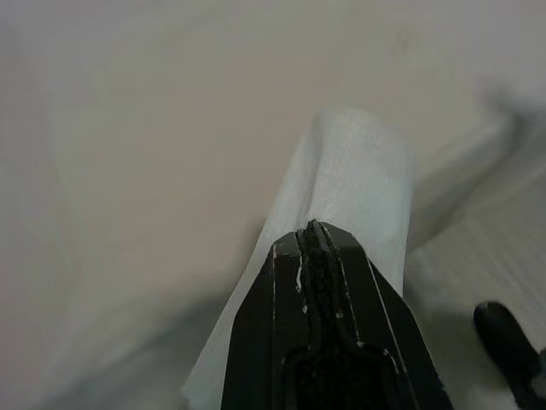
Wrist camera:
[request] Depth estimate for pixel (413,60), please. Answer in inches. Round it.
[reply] roughly 12 inches
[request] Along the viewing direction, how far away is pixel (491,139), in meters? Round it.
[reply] roughly 0.28 meters
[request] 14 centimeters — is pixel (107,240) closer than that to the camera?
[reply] nope
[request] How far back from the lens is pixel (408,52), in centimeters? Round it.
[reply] roughly 30 centimeters
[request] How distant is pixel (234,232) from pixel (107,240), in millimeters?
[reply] roughly 102 millimeters
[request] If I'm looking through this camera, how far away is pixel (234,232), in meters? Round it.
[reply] roughly 0.27 meters
